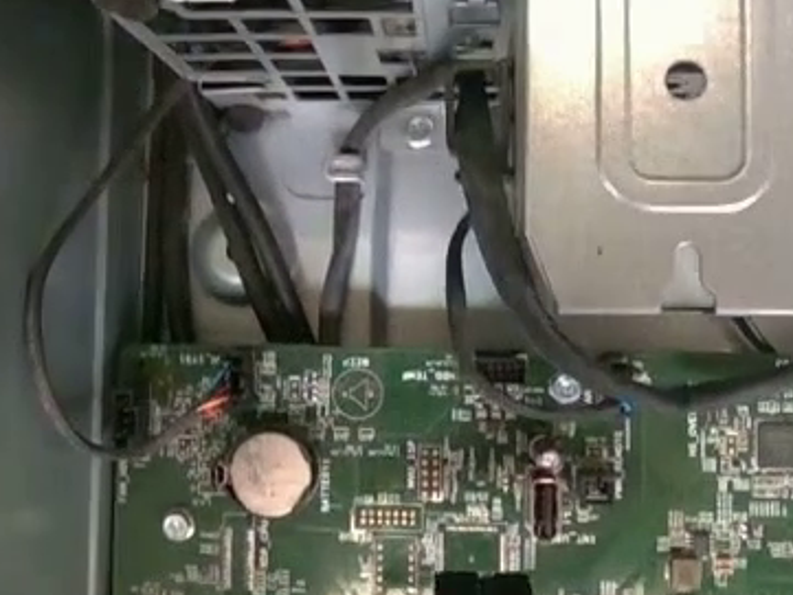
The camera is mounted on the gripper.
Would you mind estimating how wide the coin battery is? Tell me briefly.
It measures about 2.0cm.
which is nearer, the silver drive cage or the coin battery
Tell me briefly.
It's the silver drive cage.
